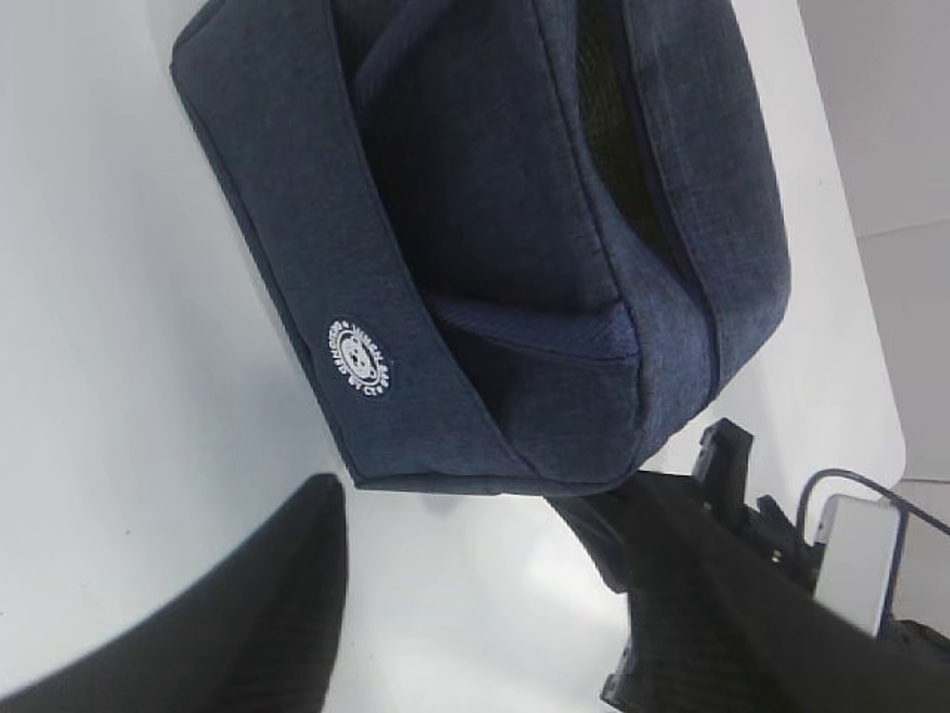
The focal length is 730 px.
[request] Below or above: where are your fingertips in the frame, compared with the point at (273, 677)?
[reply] above
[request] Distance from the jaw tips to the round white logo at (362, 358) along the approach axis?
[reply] roughly 13.7cm
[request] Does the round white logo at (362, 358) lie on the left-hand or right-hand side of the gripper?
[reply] left
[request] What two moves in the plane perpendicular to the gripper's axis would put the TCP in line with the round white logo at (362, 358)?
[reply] left: 4.3cm, then down: 2.9cm
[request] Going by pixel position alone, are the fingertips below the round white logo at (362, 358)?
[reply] yes
